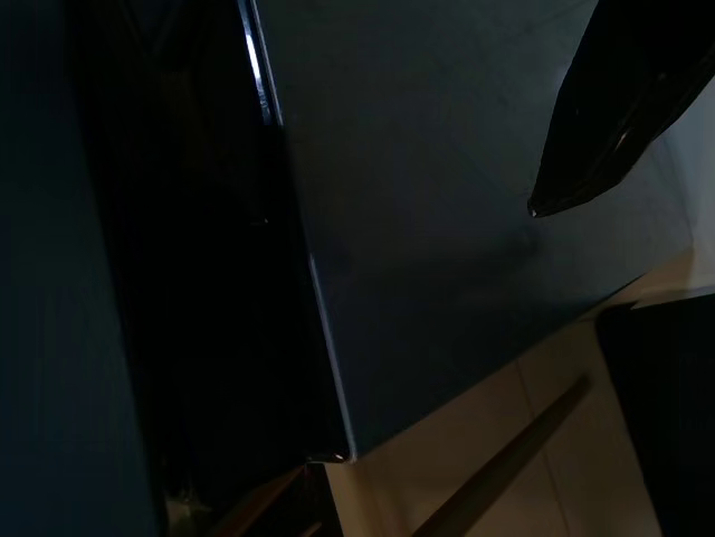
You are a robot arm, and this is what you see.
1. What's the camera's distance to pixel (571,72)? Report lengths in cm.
It's roughly 8.3 cm from the lens.
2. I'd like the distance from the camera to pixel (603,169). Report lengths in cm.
About 8.5 cm.
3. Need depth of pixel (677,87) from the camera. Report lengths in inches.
Somewhere near 2.7 in.
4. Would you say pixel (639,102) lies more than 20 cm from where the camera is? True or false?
false
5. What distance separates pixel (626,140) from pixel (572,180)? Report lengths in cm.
1.4 cm or so.
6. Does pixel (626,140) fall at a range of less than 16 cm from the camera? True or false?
true
